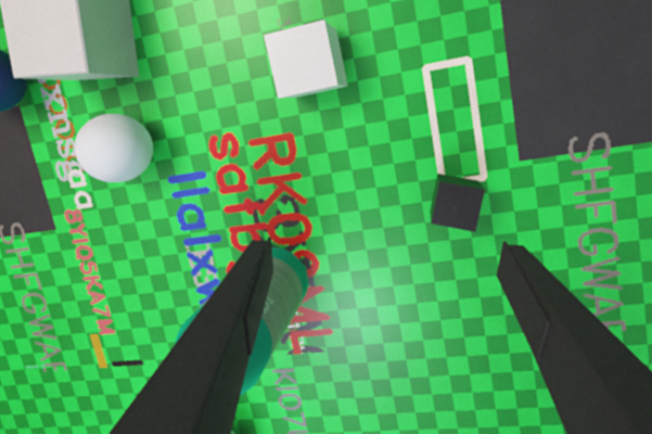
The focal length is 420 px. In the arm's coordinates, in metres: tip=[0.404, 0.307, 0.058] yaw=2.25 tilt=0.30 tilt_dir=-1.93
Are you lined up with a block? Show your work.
Block: pixel (457, 202)
Going straight down, the gripper lands at: (402, 169)
Gap right in the image ≈ 0.028 m
Gap up in the image ≈ -0.011 m
Image right, in the arm's axes = (cos(yaw), sin(yaw)) = (cos(2.25), sin(2.25)) = (-0.628, 0.778)
Image up, in the arm's axes = (-sin(yaw), cos(yaw)) = (-0.778, -0.628)
Move = gap right × image right + gap up × image up = 0.028 × (-0.628, 0.778) + (-0.011) × (-0.778, -0.628) = (-0.009, 0.029) m
Goal = tip + move = (0.404, 0.307) + (-0.009, 0.029) = (0.395, 0.336) m
Length of the move = √((-0.009)² + 0.029²) = 0.030 m
Lined up (within 0.02 m)? 0.030 ≥ 0.02, so no
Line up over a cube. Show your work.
Cube: pixel (306, 60)
Going straight down, the gripper lands at: (402, 169)
Gap right in the image ≈ -0.049 m
Gap up in the image ≈ 0.057 m
Image right, in the arm's axes = (cos(yaw), sin(yaw)) = (cos(2.25), sin(2.25)) = (-0.628, 0.778)
Image up, in the arm's axes = (-sin(yaw), cos(yaw)) = (-0.778, -0.628)
Move = gap right × image right + gap up × image up = -0.049 × (-0.628, 0.778) + 0.057 × (-0.778, -0.628) = (-0.014, -0.074) m
Goal = tip + move = (0.404, 0.307) + (-0.014, -0.074) = (0.390, 0.233) m
Length of the move = √((-0.014)² + (-0.074)²) = 0.075 m
Lined up already (within 0.02 m)? 0.075 ≥ 0.02, so no
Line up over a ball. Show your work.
Ball: pixel (114, 148)
Going straight down, the gripper lands at: (402, 169)
Gap right in the image ≈ -0.154 m
Gap up in the image ≈ 0.011 m
Image right, in the arm's axes = (cos(yaw), sin(yaw)) = (cos(2.25), sin(2.25)) = (-0.628, 0.778)
Image up, in the arm's axes = (-sin(yaw), cos(yaw)) = (-0.778, -0.628)
Move = gap right × image right + gap up × image up = -0.154 × (-0.628, 0.778) + 0.011 × (-0.778, -0.628) = (0.088, -0.127) m
Goal = tip + move = (0.404, 0.307) + (0.088, -0.127) = (0.492, 0.180) m
Length of the move = √(0.088² + (-0.127)²) = 0.155 m
Lined up already (within 0.02 m)? 0.155 ≥ 0.02, so no
